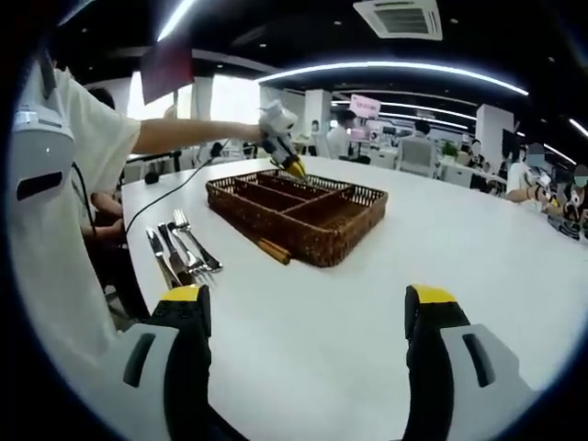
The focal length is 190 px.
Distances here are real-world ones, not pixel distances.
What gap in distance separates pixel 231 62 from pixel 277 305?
4.48 m

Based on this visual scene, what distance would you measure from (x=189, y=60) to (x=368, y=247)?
0.96 m

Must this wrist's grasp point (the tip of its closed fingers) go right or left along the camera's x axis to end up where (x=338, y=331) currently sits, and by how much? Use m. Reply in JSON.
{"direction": "right", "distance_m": 0.021}

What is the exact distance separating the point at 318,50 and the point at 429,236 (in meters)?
4.03

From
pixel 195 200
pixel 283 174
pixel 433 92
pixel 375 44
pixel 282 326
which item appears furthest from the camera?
pixel 433 92

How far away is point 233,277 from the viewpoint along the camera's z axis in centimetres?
21.4

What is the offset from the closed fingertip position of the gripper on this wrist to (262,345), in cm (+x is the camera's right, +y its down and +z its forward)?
(-4.7, 6.5, 0.4)

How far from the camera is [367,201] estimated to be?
441 millimetres

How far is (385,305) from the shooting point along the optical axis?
0.18 metres

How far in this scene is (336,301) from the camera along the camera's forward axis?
18.7 centimetres

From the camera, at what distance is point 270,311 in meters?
0.17

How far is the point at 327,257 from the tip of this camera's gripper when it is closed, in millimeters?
114

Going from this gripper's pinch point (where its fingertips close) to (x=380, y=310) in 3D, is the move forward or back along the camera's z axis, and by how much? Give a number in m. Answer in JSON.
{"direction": "forward", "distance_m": 0.044}

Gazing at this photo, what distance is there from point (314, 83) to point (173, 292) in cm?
555.9

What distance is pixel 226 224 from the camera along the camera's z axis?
34.1 cm

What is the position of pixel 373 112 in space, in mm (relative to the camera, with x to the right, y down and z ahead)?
(1154, -1531, 2833)

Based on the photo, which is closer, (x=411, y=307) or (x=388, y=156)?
(x=411, y=307)

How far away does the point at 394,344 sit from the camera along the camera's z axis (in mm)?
128

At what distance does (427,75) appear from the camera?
290.0 cm

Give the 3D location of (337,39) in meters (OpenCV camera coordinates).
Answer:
(0.583, -2.868, 2.418)

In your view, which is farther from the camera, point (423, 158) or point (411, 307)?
point (423, 158)

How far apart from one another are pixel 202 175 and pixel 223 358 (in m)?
0.73

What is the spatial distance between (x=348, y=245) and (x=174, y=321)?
23.3 centimetres

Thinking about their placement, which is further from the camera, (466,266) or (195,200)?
(195,200)

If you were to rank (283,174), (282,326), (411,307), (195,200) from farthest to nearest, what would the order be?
1. (283,174)
2. (195,200)
3. (282,326)
4. (411,307)

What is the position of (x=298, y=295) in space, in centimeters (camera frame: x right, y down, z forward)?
(-0.6, 9.8, 19.5)

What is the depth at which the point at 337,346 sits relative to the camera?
133mm
